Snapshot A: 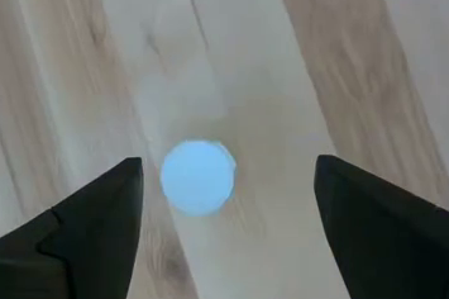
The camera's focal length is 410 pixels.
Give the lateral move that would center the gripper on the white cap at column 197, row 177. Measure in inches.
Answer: 0.3 inches left
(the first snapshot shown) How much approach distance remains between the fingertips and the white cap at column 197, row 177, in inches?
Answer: about 1.2 inches
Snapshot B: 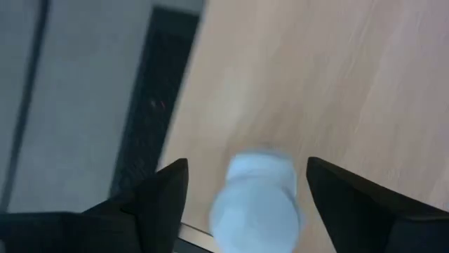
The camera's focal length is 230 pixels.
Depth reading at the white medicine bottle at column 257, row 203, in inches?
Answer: about 3.8 inches
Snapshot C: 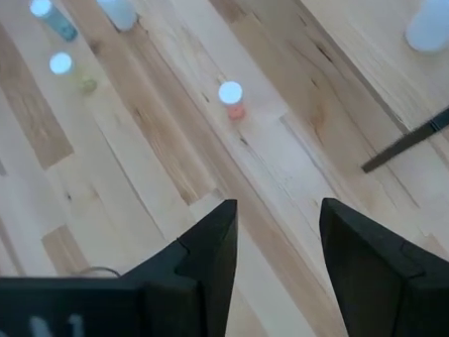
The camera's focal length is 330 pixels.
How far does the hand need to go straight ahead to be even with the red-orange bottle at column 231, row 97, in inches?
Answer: about 10.5 inches
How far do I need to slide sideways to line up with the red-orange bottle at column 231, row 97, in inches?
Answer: 1.2 inches left
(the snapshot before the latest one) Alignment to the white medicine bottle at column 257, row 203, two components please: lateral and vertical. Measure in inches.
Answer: 0.1 inches right; 0.3 inches down
